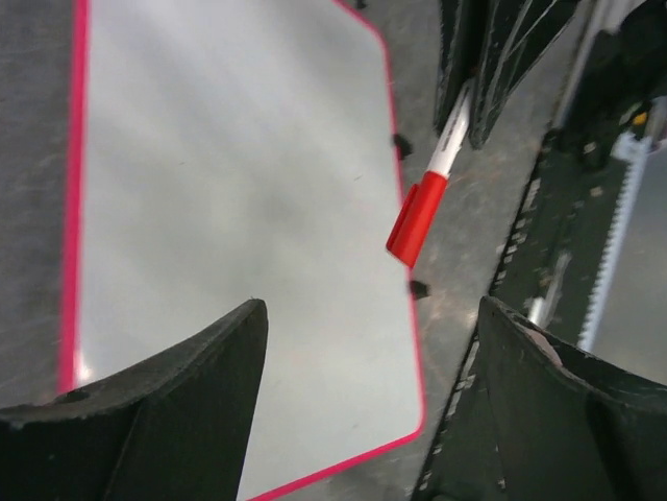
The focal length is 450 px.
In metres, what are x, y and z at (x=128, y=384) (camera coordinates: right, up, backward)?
(-0.037, -0.025, -0.087)

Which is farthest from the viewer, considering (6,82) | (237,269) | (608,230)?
(608,230)

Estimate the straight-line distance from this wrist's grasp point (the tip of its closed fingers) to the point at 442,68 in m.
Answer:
0.10

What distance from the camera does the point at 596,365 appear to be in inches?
3.37

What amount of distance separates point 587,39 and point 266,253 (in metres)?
0.54

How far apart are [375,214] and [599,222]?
295mm

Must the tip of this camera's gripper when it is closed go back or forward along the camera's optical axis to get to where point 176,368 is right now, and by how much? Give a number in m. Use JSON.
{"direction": "back", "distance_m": 0.055}

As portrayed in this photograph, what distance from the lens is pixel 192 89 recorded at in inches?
11.54

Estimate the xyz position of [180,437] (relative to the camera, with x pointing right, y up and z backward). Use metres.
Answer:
(-0.028, -0.035, -0.087)

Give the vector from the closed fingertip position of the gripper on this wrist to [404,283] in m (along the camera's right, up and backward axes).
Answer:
(0.057, -0.013, -0.284)

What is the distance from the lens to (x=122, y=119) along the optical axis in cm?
25.6

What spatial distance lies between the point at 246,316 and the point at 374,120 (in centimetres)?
36.0

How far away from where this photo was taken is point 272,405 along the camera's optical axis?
289 millimetres

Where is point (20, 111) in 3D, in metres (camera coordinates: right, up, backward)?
(-0.295, 0.132, -0.454)

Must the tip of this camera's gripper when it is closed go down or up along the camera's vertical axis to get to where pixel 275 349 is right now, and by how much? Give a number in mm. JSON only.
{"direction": "down", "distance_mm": 45}

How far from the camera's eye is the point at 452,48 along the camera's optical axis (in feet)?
0.58

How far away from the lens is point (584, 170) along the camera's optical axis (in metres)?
0.52

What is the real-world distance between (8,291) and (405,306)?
352 mm

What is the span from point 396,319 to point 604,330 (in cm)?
26.4

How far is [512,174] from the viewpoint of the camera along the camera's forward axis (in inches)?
20.13

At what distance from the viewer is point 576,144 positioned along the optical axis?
0.52 m

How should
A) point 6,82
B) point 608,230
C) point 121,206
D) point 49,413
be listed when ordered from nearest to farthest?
1. point 49,413
2. point 121,206
3. point 6,82
4. point 608,230

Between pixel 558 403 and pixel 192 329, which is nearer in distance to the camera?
pixel 558 403

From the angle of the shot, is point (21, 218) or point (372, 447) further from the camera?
point (21, 218)

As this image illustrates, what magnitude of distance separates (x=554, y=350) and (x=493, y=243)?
41.7cm

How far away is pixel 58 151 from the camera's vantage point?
0.45m

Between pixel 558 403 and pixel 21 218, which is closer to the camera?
pixel 558 403
